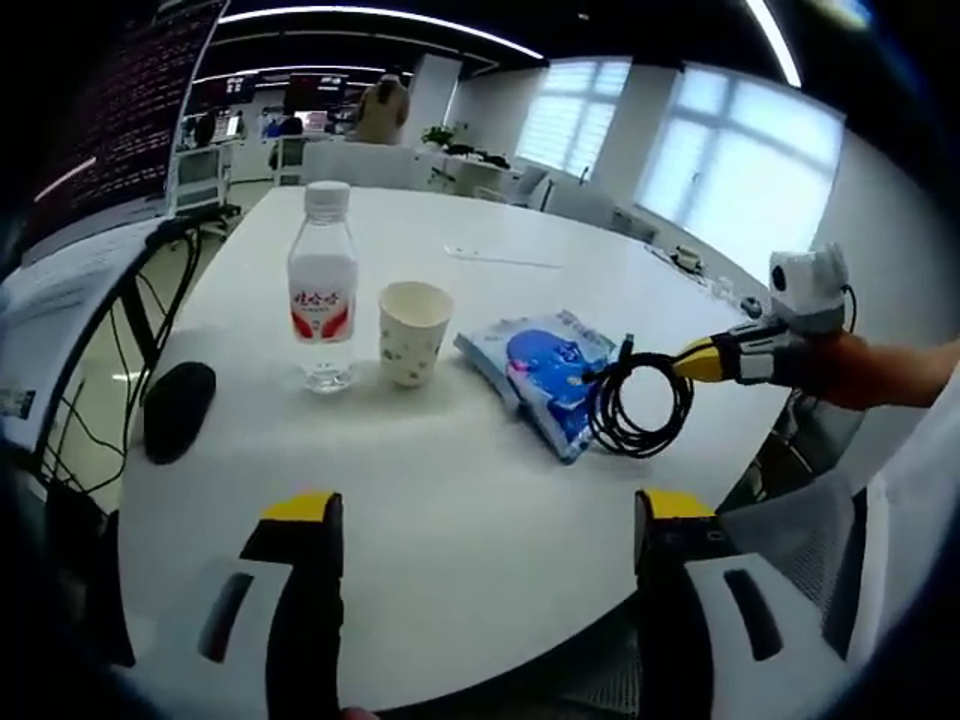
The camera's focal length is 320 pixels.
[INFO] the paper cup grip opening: 5 centimetres
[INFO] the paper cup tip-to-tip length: 9 centimetres
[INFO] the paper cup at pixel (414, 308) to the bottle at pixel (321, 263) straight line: 10 centimetres
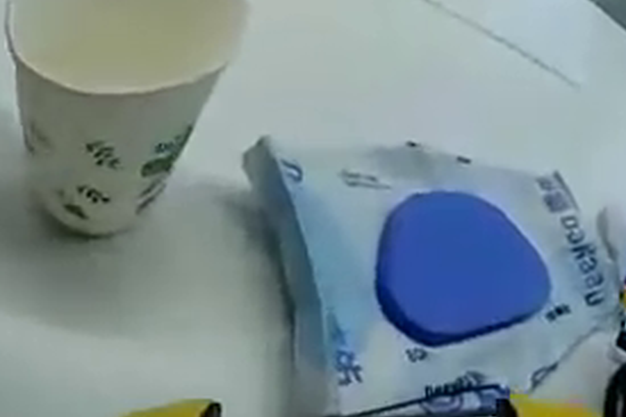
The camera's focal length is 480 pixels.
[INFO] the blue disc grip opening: 7 centimetres
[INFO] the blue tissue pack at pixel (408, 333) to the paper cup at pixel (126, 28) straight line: 14 centimetres
